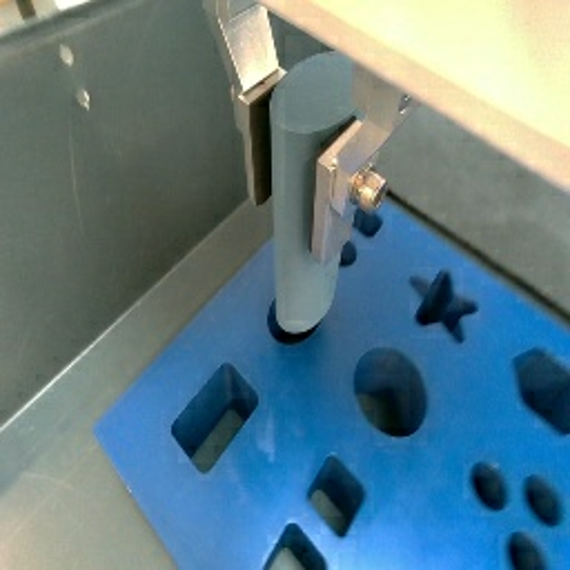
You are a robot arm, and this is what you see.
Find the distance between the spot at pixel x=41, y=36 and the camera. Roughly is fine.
20 centimetres
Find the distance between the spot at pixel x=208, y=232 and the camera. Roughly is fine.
32 centimetres
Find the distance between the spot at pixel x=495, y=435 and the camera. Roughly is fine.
19 centimetres
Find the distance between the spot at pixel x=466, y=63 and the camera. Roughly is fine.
6 centimetres
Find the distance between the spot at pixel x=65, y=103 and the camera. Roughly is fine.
21 centimetres
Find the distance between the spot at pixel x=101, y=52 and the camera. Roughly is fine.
22 centimetres
